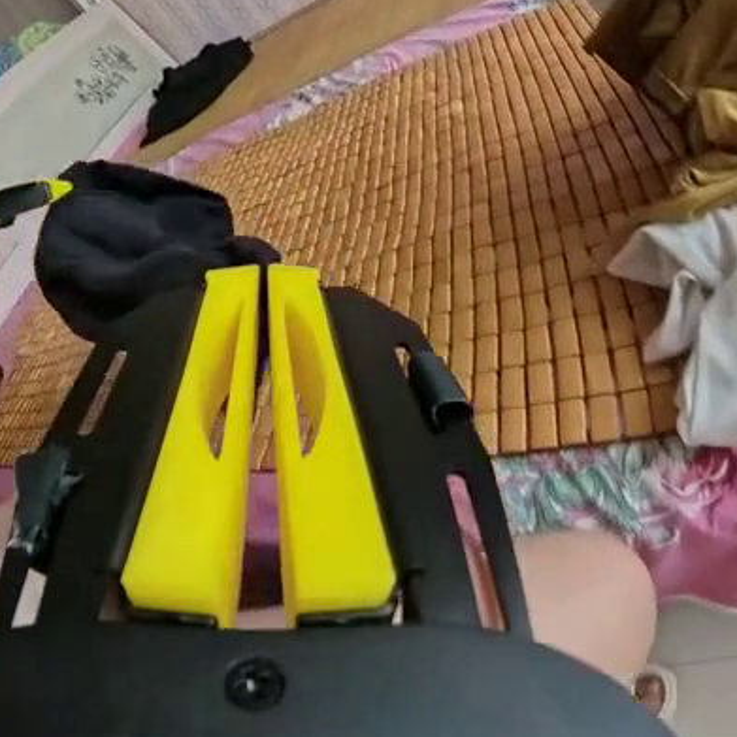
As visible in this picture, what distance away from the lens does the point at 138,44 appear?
1890mm

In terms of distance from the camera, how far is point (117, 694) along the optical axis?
0.149ft

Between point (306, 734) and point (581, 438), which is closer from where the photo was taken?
point (306, 734)

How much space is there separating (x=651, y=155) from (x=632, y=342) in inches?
10.04

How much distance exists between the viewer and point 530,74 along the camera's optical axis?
76.5 centimetres

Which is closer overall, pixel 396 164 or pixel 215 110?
pixel 396 164

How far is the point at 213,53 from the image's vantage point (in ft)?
5.774

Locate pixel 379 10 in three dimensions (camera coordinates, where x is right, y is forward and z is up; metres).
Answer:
(0.076, 1.309, 1.015)

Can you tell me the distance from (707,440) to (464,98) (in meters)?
0.685

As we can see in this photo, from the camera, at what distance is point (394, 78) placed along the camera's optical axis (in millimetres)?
993

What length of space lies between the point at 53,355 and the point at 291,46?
125.2cm

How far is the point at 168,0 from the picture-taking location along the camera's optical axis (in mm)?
1840

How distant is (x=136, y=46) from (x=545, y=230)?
85.45 inches

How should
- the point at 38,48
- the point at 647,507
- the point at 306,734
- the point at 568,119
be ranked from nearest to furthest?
the point at 306,734 → the point at 647,507 → the point at 568,119 → the point at 38,48

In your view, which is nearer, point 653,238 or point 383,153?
point 653,238

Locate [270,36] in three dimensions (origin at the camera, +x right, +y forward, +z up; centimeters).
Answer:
(-33.4, 173.9, 126.2)

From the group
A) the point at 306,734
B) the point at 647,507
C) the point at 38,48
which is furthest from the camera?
the point at 38,48

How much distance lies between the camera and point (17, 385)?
3.310 ft

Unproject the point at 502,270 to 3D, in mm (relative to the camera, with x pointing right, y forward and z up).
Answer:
(149, 574, 103)

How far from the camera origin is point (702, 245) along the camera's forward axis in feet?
1.292

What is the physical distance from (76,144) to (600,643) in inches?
79.22

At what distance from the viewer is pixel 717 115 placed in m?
0.372

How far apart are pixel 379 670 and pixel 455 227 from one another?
25.26 inches
